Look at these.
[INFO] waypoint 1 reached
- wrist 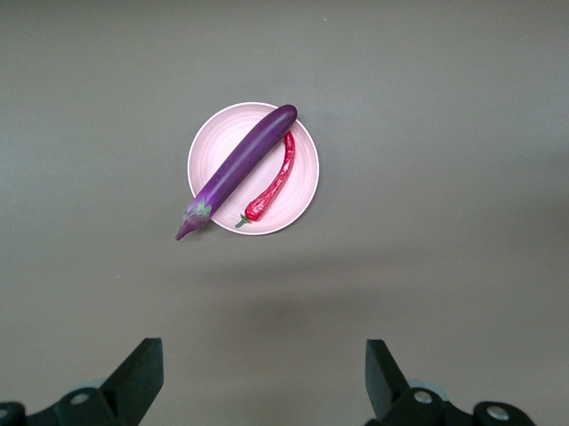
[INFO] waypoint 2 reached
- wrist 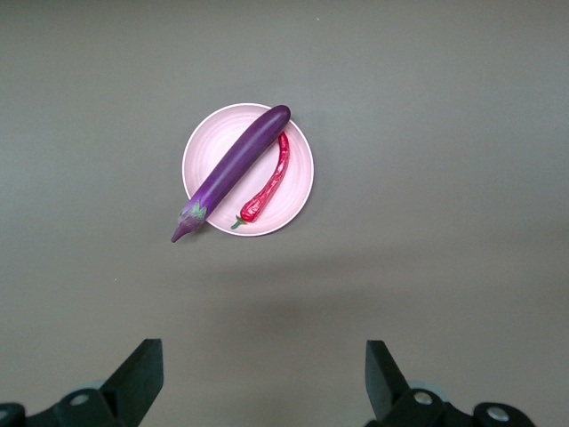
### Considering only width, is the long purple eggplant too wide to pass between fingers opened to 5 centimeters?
No.

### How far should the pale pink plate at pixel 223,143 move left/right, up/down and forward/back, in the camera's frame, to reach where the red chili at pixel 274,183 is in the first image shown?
Right 7.8 centimeters, down 6.3 centimeters, back 1.2 centimeters.

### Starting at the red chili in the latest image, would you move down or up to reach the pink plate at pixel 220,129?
Up.

